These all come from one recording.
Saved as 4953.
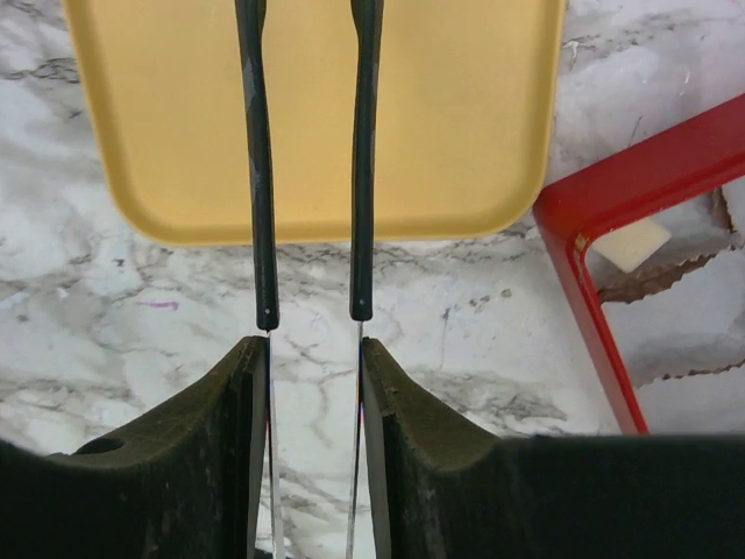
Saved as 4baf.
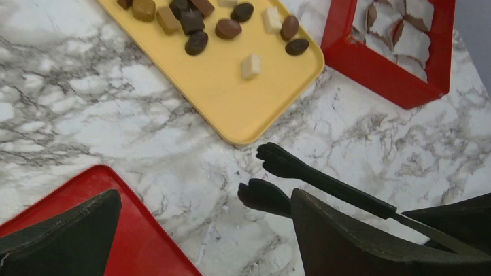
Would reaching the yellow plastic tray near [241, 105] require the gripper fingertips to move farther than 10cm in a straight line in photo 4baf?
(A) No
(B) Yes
B
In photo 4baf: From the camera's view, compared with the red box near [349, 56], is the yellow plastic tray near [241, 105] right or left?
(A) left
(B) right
A
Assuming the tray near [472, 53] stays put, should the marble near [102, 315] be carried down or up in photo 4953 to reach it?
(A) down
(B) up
B
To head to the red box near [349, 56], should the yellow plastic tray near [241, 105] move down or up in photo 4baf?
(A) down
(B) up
B
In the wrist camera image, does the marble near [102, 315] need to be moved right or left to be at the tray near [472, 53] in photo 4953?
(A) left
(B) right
B
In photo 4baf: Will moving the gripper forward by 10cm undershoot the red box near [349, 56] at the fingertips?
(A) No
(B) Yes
B
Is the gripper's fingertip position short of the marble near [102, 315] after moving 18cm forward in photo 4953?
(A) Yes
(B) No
B
